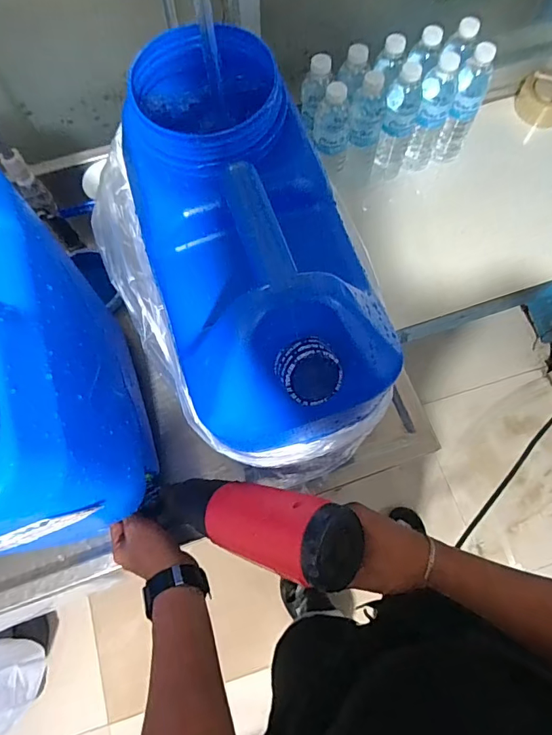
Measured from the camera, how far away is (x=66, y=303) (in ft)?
1.402

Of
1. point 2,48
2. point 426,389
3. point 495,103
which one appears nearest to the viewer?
point 2,48

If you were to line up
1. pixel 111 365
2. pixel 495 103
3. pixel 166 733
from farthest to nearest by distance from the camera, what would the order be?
pixel 495 103
pixel 111 365
pixel 166 733

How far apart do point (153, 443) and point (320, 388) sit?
0.418m

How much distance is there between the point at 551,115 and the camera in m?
0.921

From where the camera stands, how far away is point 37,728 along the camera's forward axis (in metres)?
1.315

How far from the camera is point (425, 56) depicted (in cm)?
74.5

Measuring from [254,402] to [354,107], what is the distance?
0.624m

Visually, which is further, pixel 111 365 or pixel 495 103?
pixel 495 103

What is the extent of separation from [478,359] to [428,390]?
0.787ft

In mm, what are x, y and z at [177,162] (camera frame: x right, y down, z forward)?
(-77, -160, 351)

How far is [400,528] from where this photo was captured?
44.7 cm

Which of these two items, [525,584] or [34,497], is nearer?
[34,497]

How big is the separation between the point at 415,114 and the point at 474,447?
1.090 m

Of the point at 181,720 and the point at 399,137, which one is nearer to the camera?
the point at 181,720

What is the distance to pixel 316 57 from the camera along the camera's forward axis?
0.696 meters

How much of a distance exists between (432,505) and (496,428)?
0.344 m

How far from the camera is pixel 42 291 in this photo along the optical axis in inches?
15.25

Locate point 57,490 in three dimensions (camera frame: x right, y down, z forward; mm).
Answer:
(-155, 87, 319)

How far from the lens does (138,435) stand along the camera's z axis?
54.0 cm

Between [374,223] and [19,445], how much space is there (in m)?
0.768

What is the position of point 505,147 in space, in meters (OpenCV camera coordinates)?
(0.481, -0.462, 0.943)

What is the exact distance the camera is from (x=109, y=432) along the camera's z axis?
1.405ft
